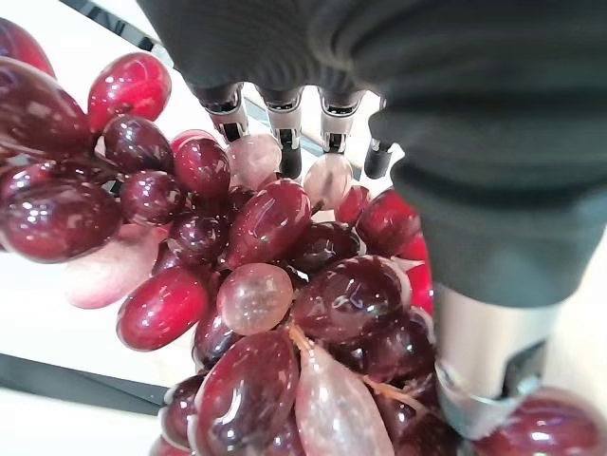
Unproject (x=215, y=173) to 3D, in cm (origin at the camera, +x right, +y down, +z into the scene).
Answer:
(-3.6, -2.7, 11.3)

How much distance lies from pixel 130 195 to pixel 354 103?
9.4 cm

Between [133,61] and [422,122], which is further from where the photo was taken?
[133,61]

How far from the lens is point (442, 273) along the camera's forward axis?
0.219 ft

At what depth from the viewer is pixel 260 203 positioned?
9.9cm

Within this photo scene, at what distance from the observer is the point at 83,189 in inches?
3.90

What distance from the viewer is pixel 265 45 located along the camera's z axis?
0.207 ft

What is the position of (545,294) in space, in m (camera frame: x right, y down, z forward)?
(0.045, 0.010, 0.057)

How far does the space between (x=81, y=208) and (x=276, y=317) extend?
7.2 cm

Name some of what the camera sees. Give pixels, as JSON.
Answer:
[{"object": "grapes", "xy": [266, 284]}]

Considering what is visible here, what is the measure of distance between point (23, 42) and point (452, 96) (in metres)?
0.153

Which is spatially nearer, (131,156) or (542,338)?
(542,338)

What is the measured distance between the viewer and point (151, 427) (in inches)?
5.66

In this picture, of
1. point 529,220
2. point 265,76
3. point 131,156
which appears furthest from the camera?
point 131,156

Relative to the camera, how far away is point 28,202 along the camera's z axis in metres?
0.090

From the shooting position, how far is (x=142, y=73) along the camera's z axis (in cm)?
11.9

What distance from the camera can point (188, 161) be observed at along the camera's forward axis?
4.35 inches

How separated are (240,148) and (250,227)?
53 millimetres
